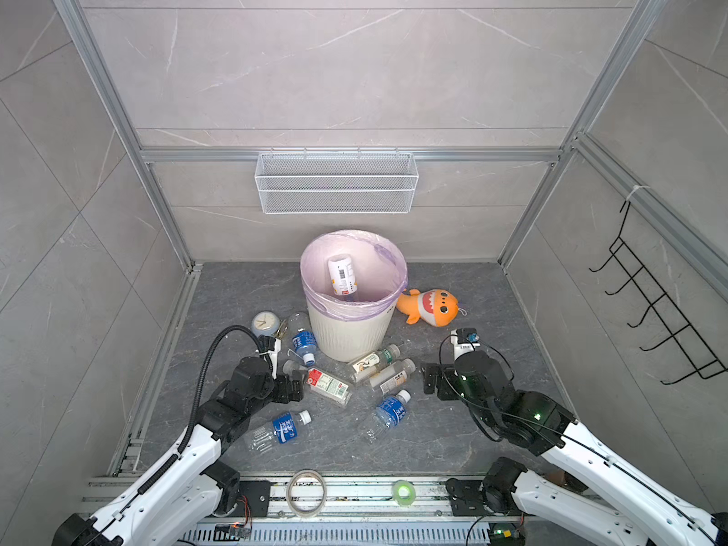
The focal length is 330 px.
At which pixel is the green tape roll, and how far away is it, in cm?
(404, 492), 76.2 cm
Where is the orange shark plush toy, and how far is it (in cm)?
(437, 307), 99.3 cm
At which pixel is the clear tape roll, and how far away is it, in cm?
(305, 491), 77.8 cm
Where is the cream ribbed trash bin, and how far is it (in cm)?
(355, 341), 86.1 cm
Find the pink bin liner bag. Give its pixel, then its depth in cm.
(380, 268), 90.2 cm
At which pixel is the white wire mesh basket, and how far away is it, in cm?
(283, 190), 101.3 cm
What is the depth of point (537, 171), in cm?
99.0
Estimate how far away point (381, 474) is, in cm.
80.1
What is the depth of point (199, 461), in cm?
52.1
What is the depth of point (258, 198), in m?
0.916
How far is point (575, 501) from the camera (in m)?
0.566
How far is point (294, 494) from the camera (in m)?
0.774
